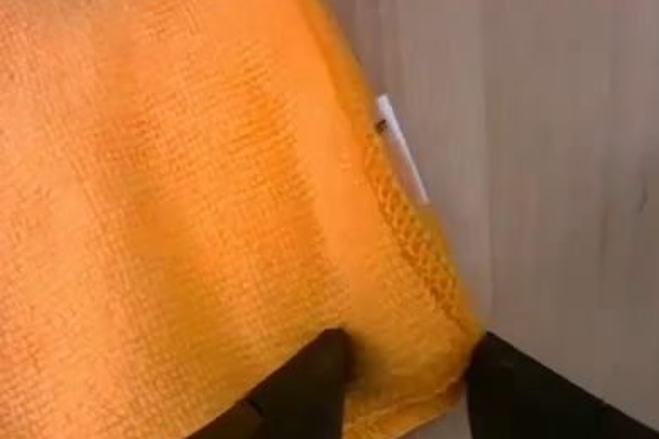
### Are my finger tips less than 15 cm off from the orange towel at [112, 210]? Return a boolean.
true

